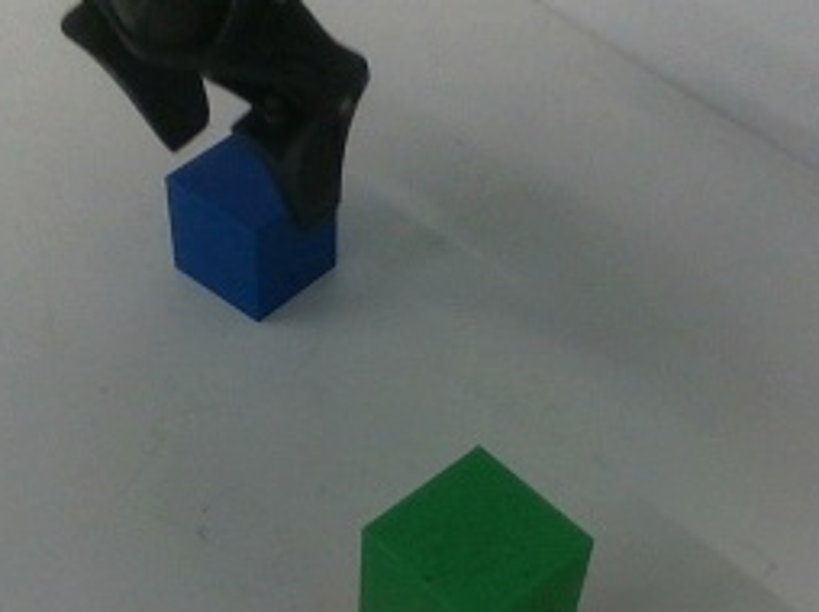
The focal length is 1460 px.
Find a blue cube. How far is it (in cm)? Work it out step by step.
Pixel: (249, 252)
Endpoints: (176, 171), (301, 286)
Apparent size = √((301 − 176)² + (286 − 171)²) = 170 px
Actual size ≈ 7.0 cm
Distance = focal length × actual size ÷ apparent size = 1460 × 7.0 ÷ 170 = 60.1 cm
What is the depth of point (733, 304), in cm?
65.3
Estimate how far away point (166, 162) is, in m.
0.68
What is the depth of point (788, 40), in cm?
70.1
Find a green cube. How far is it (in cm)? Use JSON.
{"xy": [472, 555], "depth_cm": 42.7}
